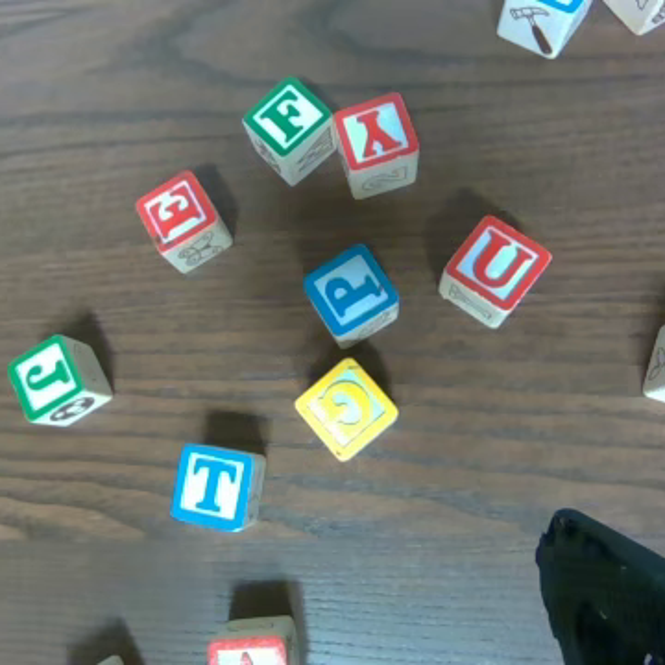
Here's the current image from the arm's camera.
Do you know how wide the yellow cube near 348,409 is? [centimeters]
The yellow cube near 348,409: about 2.9 centimeters.
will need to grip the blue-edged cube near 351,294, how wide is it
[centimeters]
Around 3.0 centimeters across.
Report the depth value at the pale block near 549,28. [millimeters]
Roughly 257 millimeters.
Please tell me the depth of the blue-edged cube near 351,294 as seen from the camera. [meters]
Its depth is about 0.242 meters.
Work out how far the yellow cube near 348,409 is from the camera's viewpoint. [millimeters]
It's roughly 233 millimeters from the lens.
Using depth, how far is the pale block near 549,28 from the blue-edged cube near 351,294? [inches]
It's about 5.8 inches.
